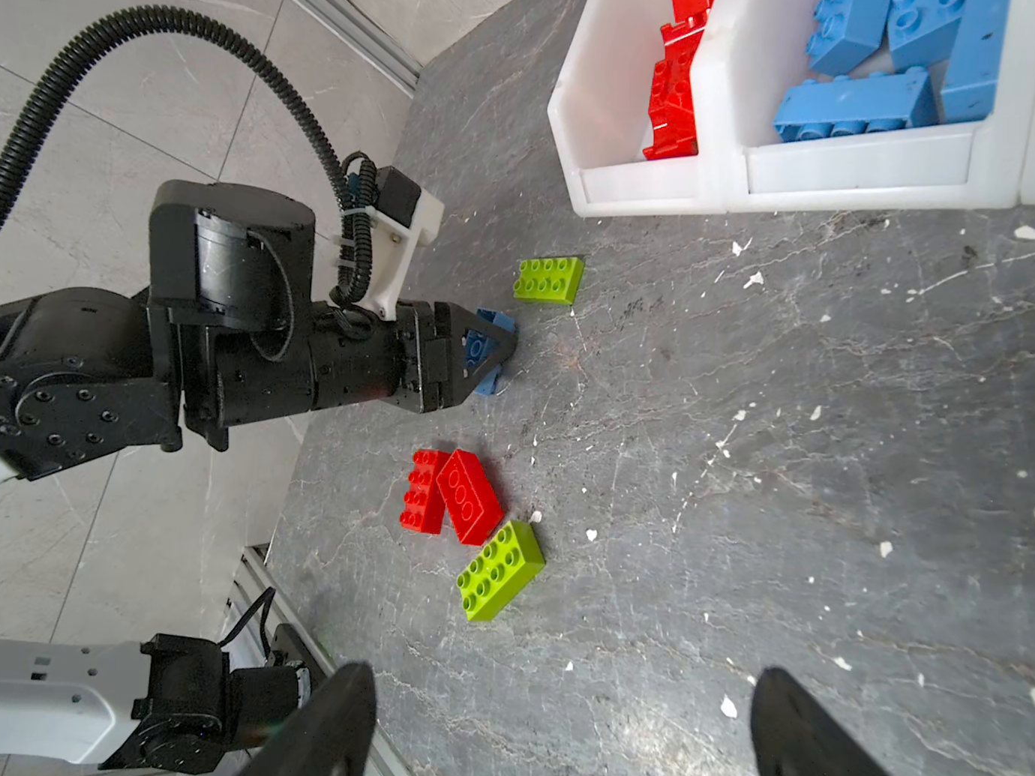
**Question:** narrower than 2 cm, the green brick at [507, 564]? Write 1 for yes and 0 for no.
**Answer:** 0

**Question:** At what distance from the camera does the green brick at [507, 564] appear?
**Answer:** Roughly 32.1 cm.

**Question:** The green brick at [507, 564]: how long?
**Answer:** Roughly 6.7 cm.

